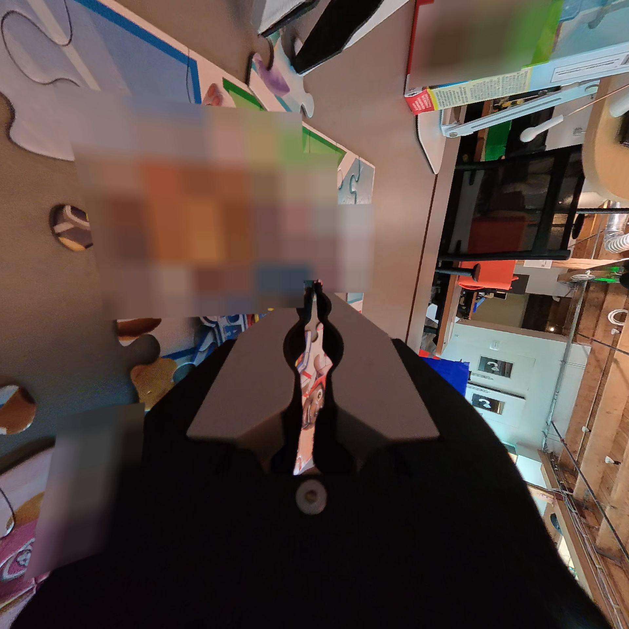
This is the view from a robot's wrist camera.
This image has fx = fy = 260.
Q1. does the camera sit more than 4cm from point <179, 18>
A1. Yes

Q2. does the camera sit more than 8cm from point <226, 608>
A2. No

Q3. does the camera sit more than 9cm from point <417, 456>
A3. No

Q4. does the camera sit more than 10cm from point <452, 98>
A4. Yes

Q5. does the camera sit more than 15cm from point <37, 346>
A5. No

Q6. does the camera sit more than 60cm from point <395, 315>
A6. No

